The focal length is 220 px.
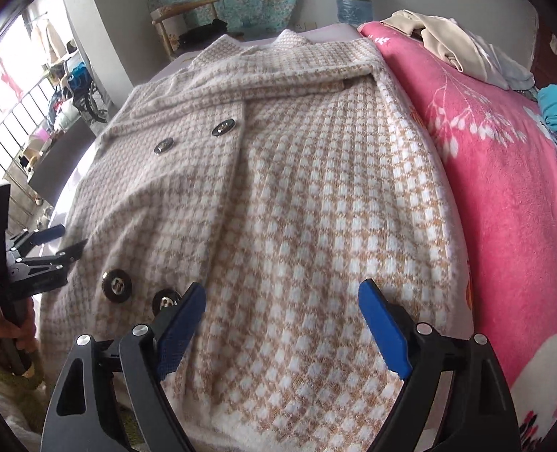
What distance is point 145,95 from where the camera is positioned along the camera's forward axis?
32.1 centimetres

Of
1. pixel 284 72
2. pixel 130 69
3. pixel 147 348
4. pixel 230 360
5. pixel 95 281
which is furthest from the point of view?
pixel 130 69

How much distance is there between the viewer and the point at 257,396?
0.108 metres

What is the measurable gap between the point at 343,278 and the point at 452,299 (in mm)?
68

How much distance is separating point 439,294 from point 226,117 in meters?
0.251

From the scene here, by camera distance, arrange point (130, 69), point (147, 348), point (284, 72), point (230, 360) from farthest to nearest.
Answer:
point (130, 69) > point (284, 72) > point (230, 360) > point (147, 348)

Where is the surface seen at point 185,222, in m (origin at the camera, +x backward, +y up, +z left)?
(-0.159, 0.003, 0.070)

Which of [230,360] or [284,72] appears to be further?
[284,72]

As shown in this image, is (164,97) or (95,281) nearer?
(95,281)

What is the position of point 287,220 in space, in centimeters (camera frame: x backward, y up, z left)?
(-15.3, 0.4, -0.6)

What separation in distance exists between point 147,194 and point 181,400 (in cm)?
17.1

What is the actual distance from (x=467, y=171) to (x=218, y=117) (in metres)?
0.265

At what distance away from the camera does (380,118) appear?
19.0 centimetres

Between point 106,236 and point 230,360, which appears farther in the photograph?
point 106,236

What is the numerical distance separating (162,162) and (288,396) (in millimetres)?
234

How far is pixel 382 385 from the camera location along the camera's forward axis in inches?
3.56

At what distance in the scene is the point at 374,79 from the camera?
0.702ft

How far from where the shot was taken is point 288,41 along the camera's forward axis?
1.060ft

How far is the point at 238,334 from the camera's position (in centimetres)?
12.7

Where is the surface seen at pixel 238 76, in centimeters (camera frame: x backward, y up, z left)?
(-23.0, 18.4, 5.0)

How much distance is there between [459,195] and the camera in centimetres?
14.9

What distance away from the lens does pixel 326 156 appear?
181 millimetres

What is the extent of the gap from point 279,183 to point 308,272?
7.1cm
